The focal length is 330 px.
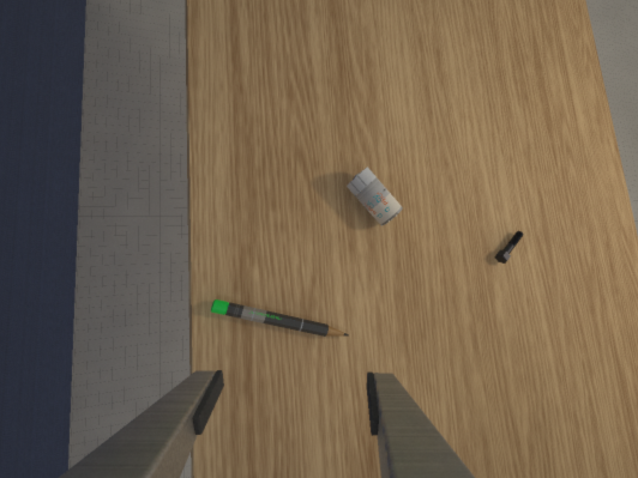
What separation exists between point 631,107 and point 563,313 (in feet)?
7.100

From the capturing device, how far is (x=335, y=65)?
0.330 m

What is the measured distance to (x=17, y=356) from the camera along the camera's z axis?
671 mm

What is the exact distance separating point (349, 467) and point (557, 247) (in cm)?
32.8

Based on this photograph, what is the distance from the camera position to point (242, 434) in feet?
0.819

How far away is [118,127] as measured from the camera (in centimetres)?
101.6

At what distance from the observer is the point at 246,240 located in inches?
10.91

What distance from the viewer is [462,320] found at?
1.024ft

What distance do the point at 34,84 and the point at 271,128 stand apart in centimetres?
76.4

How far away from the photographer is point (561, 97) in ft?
1.344

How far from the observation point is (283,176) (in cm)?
29.5

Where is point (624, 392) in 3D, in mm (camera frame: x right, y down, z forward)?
(361, 182, 347)

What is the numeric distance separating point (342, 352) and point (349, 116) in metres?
0.224

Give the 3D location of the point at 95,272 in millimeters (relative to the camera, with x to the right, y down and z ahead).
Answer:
(-587, 92, 933)

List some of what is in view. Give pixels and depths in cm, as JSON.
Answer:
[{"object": "bolt", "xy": [509, 248], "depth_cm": 33.1}, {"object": "pencil", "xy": [274, 319], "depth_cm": 26.1}, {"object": "battery", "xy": [374, 197], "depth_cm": 28.6}]
